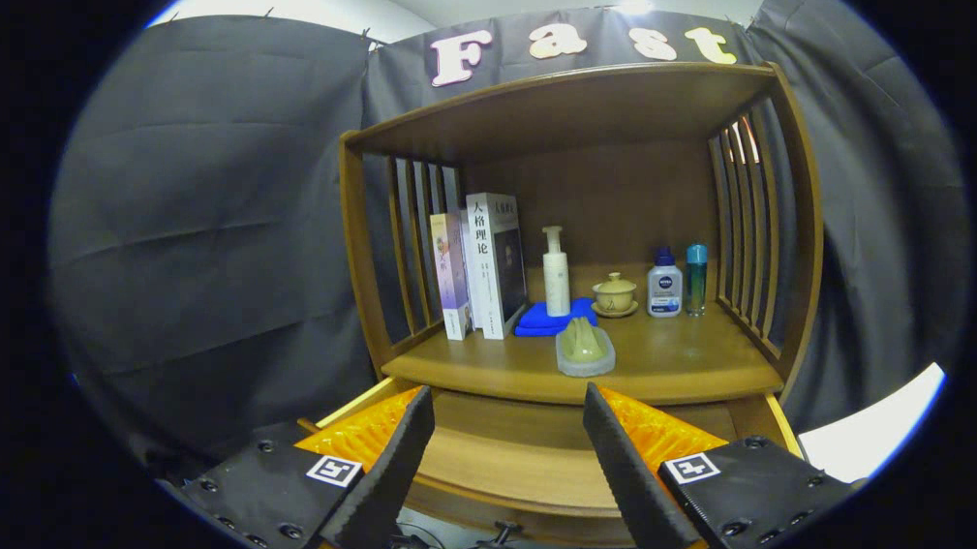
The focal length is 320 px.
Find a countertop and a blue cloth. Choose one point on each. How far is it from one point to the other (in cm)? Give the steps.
Countertop: at (690, 370), depth ≈ 31.9 cm
Blue cloth: at (545, 321), depth ≈ 50.4 cm
Offset across the image ≈ 16.6 cm
Depth offset = 50.4 − 31.9 = 18.5 cm
Straight-line distance = √(offset across the image² + depth offset²) = √(16.6² + 18.5²) = 24.9 cm
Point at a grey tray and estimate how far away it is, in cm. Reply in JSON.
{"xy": [585, 350], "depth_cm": 35.3}
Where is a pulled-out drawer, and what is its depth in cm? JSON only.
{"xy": [505, 467], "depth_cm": 30.8}
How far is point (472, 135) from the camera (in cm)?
43.1
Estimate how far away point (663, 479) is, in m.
0.061
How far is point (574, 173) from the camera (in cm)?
60.2
